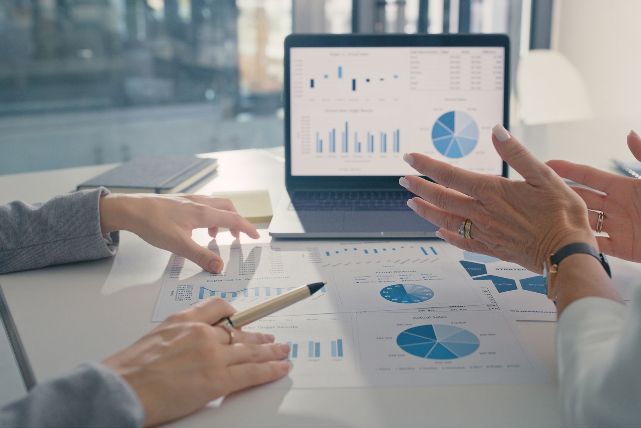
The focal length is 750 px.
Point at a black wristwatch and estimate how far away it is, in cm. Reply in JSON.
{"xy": [561, 255], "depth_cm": 65.6}
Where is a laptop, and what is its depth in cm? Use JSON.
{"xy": [382, 126], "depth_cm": 99.5}
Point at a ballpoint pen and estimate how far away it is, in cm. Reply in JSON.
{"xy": [268, 307], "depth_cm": 64.6}
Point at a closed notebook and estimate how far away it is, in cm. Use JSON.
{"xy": [154, 174], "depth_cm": 107.1}
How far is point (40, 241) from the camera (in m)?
0.794
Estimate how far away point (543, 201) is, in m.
0.696
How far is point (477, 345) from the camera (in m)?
0.655
